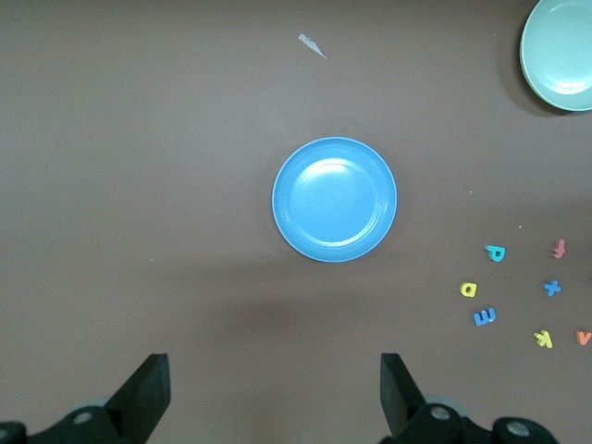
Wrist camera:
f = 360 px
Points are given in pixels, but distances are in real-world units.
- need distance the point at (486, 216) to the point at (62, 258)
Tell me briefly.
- Best guess: 70.6 cm.
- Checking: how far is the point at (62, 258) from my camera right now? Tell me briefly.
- Roughly 57.9 cm.
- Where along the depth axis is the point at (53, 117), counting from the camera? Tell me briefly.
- The camera is 55.3 cm from the point at (53, 117).
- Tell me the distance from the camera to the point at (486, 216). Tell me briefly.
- The point at (486, 216) sits about 60.3 cm away.
